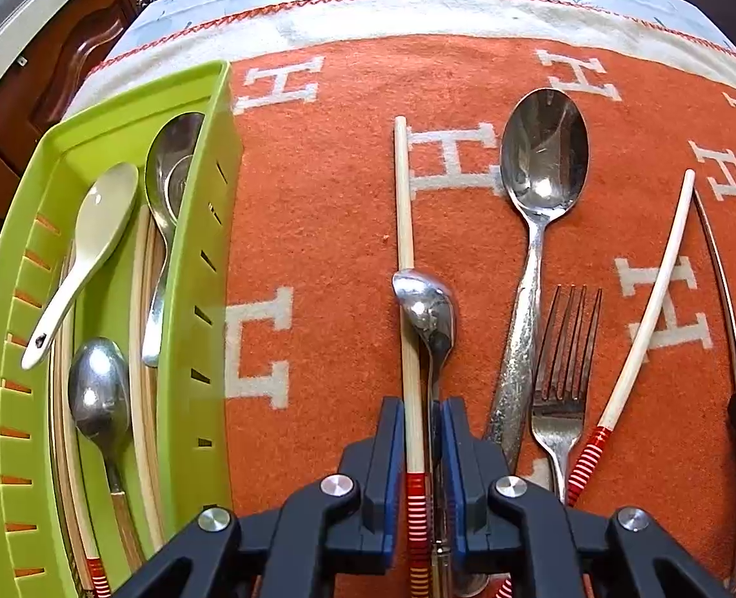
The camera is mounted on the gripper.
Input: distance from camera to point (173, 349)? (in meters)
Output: Close to 0.095m.
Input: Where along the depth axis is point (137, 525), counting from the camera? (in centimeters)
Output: Approximately 11.5cm.
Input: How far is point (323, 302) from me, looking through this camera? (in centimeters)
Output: Estimated at 14.4cm.
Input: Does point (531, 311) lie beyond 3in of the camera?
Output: Yes
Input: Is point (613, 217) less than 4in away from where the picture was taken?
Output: No
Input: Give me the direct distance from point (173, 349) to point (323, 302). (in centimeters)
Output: 6.1cm
